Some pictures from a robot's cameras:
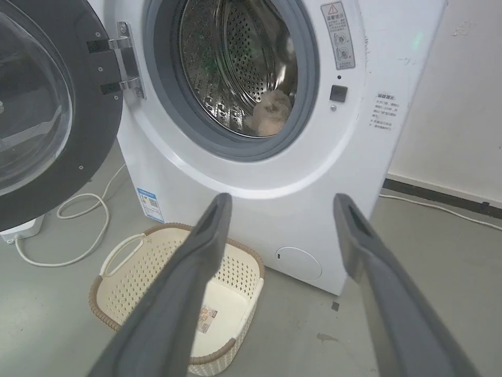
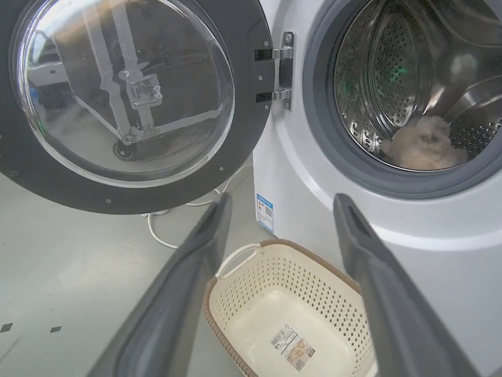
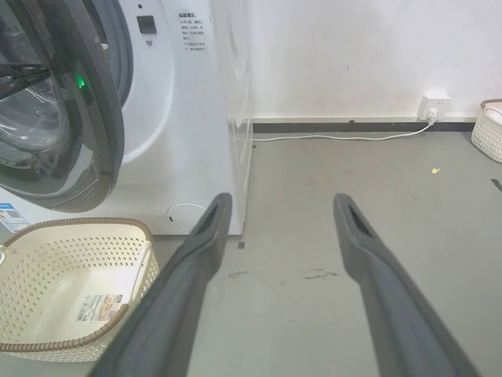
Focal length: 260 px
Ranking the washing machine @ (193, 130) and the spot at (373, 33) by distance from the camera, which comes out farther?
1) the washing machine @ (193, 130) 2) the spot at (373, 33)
2

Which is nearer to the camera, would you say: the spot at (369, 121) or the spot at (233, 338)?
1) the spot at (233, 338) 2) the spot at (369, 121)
1

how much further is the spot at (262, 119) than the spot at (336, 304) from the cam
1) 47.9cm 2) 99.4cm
1

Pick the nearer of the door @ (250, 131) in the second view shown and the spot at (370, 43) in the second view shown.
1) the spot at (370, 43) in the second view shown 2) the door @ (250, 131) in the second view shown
2

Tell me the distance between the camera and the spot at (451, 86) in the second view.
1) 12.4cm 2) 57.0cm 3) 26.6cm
2

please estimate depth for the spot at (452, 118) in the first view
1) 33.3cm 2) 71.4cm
2

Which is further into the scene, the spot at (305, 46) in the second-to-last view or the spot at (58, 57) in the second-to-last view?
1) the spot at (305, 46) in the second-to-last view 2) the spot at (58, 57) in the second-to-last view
1

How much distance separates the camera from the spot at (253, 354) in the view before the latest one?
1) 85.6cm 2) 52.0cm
2

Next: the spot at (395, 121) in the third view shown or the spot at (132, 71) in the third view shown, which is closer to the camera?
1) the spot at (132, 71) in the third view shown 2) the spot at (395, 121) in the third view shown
1

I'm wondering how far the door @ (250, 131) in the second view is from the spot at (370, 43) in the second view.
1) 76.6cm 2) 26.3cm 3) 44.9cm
3

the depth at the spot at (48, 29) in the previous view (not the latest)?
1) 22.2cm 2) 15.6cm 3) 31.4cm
3

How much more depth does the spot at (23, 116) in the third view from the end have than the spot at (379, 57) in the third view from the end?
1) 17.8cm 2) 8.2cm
2

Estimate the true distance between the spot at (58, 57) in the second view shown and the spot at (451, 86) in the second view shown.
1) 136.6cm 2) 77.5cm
2

